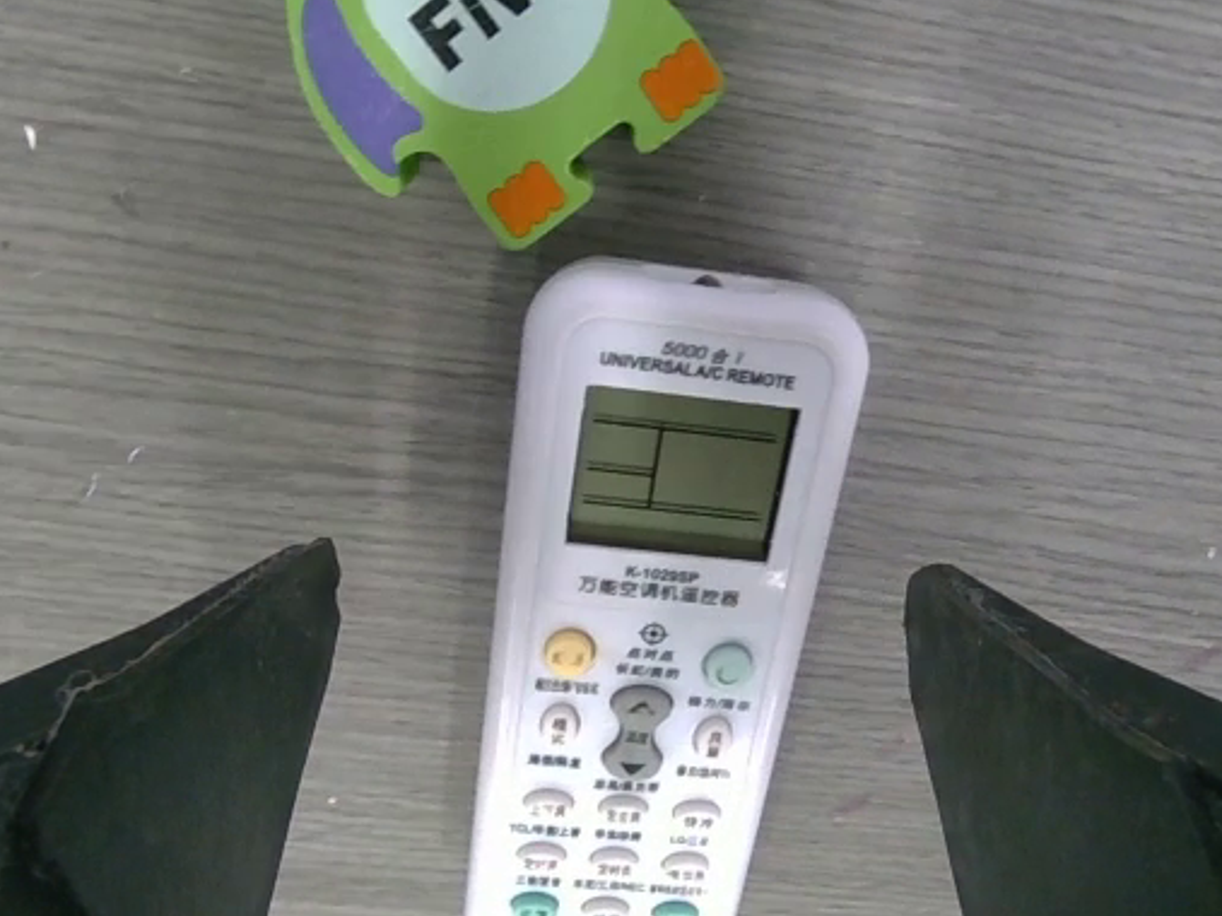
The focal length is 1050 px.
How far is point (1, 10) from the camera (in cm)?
14.2
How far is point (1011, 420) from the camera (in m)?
0.174
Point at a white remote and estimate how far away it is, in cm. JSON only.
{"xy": [692, 372], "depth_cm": 14.6}
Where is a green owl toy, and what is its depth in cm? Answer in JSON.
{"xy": [492, 39], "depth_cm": 13.0}
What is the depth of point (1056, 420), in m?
0.175
